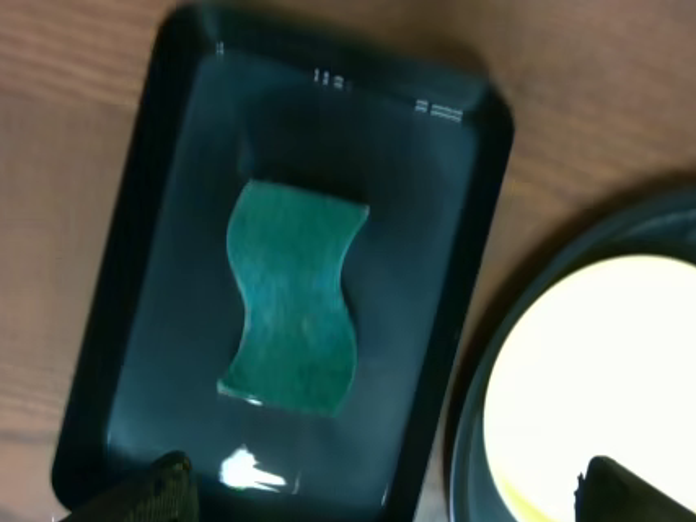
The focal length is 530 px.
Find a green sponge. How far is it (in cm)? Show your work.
Position in the image: (295, 225)
Opposite edges: (283, 406), (300, 190)
Apparent span = √((300 − 283)² + (406 − 190)²) = 217 px
Actual span ≈ 11.4 cm
Distance from the camera = focal length × actual span / apparent span = 530 × 11.4 / 217 = 27.8 cm
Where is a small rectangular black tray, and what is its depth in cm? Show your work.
Position in the image: (281, 105)
Opposite edges: (106, 247), (459, 333)
Apparent span = √((459 − 106)² + (333 − 247)²) = 363 px
Actual span ≈ 19.6 cm
Distance from the camera = focal length × actual span / apparent span = 530 × 19.6 / 363 = 28.6 cm
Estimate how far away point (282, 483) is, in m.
0.314
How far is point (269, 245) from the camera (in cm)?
27.7
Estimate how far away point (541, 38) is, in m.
0.320
